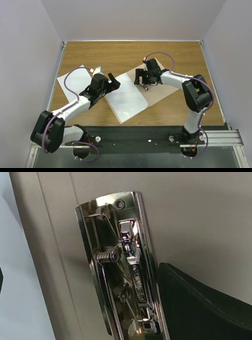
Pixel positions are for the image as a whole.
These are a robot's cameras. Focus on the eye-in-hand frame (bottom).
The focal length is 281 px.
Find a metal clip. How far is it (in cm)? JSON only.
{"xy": [124, 276], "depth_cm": 15.3}
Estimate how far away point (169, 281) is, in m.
0.13
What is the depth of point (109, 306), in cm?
16.2
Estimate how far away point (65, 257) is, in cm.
17.3
